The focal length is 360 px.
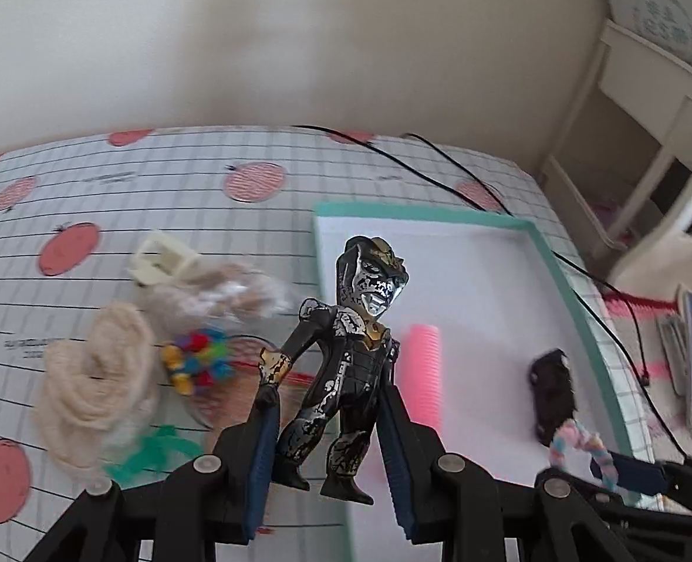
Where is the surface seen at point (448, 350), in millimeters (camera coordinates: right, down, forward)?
(77, 51, 257)

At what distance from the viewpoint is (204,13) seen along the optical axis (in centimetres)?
34.4

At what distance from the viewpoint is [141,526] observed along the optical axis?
57 millimetres

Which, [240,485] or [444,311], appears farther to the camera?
[444,311]

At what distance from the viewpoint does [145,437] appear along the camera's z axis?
0.555 ft

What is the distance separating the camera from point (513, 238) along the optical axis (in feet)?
1.143

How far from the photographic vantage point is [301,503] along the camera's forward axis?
17.8cm

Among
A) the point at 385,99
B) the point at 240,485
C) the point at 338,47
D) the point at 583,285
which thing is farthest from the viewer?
the point at 385,99

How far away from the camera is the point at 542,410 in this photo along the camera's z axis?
22.5 cm

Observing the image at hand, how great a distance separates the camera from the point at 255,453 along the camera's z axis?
3.10 inches

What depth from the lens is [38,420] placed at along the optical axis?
6.12 inches

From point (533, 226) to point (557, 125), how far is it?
0.307 meters

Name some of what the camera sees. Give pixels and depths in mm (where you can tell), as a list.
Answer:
- clear packet [220,292]
- teal-rimmed tray [507,293]: 304 mm

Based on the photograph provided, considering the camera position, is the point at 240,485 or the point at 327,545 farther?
the point at 327,545

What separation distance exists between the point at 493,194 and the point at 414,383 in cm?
28.4

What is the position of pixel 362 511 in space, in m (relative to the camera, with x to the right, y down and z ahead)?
(0.011, 0.133, 0.178)

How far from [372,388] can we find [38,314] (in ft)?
0.915
